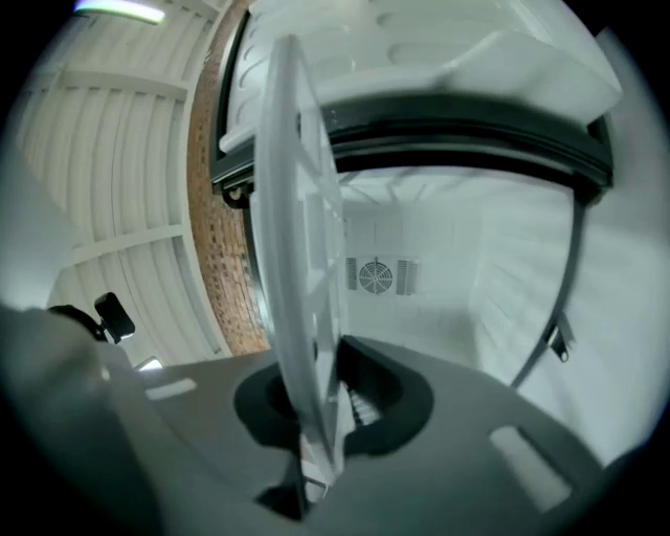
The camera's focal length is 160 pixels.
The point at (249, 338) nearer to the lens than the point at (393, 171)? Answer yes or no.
no
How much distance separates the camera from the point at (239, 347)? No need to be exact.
approx. 117 cm
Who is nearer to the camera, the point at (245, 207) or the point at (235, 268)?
the point at (245, 207)
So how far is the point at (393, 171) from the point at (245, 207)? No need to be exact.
approx. 21 cm
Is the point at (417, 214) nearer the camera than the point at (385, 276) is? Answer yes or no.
yes
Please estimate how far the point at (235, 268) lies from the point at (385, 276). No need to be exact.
approx. 86 cm
